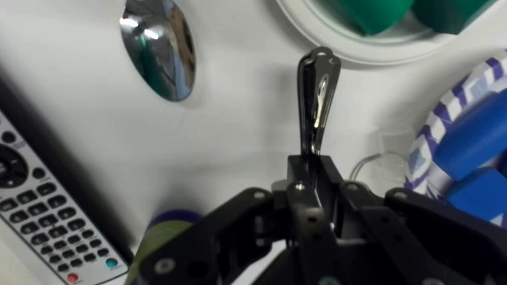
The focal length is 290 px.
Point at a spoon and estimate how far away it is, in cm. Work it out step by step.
Location: (161, 50)
Edge pixels: (130, 57), (192, 40)
Apparent span = √((192 - 130)² + (57 - 40)²) = 64 px
True span ≈ 3.4 cm
Depth = focal length · true span / apparent span = 290 · 3.4 / 64 = 15.4 cm
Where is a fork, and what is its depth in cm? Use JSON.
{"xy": [320, 95], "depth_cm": 15.2}
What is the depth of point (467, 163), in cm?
20.2
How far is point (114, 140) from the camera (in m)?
0.197
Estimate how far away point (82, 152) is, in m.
0.197
